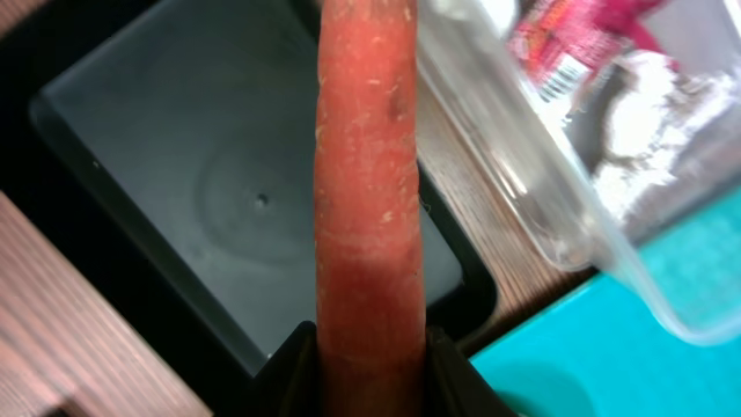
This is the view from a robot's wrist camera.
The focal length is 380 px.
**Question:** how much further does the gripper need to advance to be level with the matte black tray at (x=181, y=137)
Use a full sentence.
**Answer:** Along where the gripper points, the separation between its tips and the matte black tray at (x=181, y=137) is 150 mm.

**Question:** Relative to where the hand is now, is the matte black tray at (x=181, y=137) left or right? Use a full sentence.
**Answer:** The side of the gripper that the matte black tray at (x=181, y=137) is on is the left.

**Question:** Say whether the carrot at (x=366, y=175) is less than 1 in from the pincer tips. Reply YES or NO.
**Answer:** NO

